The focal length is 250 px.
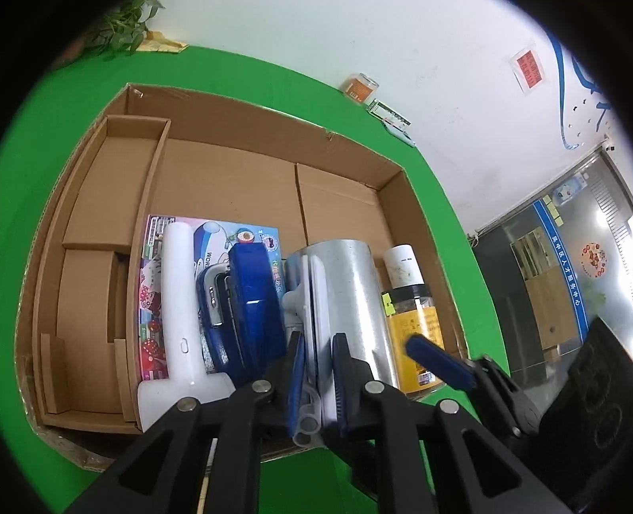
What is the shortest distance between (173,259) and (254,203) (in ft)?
0.52

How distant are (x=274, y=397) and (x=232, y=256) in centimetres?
9.7

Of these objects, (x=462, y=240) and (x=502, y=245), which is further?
(x=502, y=245)

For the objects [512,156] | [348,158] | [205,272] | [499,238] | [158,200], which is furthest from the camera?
[499,238]

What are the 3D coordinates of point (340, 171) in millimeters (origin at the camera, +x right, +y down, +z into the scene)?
(39, -141, 387)

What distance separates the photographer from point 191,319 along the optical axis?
0.13 meters

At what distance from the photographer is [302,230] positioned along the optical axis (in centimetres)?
30.2

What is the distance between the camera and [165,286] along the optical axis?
13.1 centimetres

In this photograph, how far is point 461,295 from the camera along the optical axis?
1.601ft

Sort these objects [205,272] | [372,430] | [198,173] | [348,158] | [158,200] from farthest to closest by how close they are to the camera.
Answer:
1. [348,158]
2. [198,173]
3. [158,200]
4. [205,272]
5. [372,430]

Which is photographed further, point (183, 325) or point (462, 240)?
point (462, 240)

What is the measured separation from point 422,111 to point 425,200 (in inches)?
21.54

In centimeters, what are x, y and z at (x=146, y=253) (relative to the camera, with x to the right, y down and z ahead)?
(-13.2, -0.5, 15.8)

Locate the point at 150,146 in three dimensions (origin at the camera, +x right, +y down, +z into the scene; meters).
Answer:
(-0.160, -0.111, 0.181)

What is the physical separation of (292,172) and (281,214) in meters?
0.09

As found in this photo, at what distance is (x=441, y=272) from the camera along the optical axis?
0.33 meters

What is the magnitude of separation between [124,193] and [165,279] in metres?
0.10

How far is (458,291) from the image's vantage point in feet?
1.61

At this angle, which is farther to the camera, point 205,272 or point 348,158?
point 348,158

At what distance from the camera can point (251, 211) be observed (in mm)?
273

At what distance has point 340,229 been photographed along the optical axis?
0.34 meters

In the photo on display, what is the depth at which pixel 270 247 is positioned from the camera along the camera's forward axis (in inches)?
8.68

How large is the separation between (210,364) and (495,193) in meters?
2.09
